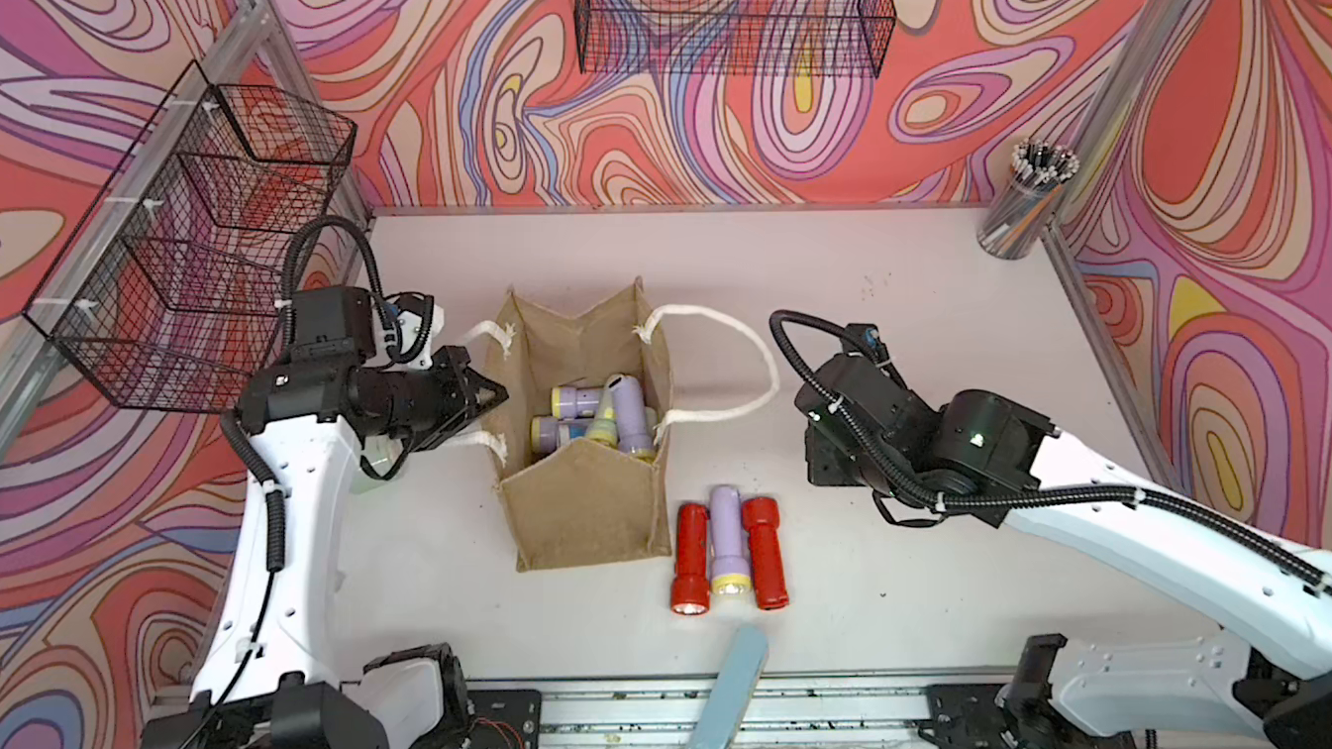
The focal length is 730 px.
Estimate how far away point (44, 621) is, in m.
0.64
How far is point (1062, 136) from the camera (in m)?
1.16
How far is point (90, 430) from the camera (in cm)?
70.1
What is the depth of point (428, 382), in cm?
66.6
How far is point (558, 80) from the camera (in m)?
1.08
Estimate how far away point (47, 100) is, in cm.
64.9
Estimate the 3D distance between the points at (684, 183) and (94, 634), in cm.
93.7
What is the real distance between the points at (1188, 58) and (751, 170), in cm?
61.9
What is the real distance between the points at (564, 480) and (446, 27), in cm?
66.0
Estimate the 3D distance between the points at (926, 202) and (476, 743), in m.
1.02
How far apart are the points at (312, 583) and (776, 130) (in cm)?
91.7
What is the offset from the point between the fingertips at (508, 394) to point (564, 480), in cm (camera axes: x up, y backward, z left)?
-7.3, 5.9, -6.8
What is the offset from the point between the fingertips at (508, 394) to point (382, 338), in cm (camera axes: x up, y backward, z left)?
6.5, 7.1, 10.4
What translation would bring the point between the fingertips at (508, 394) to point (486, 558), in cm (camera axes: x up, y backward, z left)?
-21.0, -10.0, 4.9
